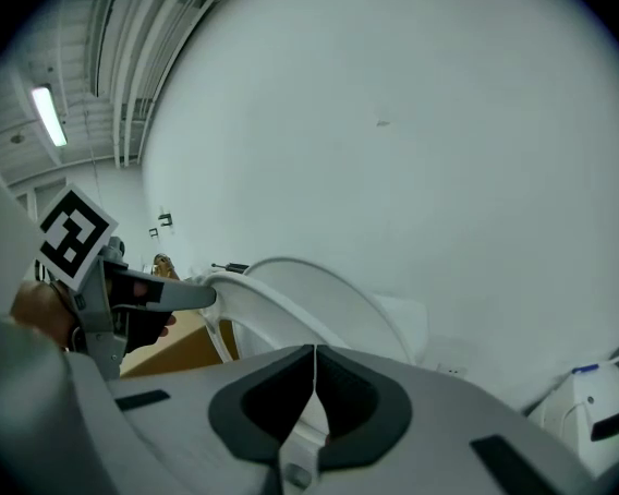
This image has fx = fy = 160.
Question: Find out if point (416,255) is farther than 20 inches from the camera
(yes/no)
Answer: no

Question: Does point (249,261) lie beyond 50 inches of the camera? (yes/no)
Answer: no

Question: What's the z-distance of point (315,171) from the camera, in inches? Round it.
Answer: 15 inches or so.

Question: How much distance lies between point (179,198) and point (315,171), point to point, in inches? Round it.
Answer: Approximately 42 inches.

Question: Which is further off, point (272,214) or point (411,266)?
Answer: Point (272,214) is farther.

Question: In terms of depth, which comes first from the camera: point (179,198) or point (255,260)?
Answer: Pretty sure it's point (255,260).

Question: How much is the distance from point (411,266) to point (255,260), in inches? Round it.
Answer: Best guess: 20 inches.

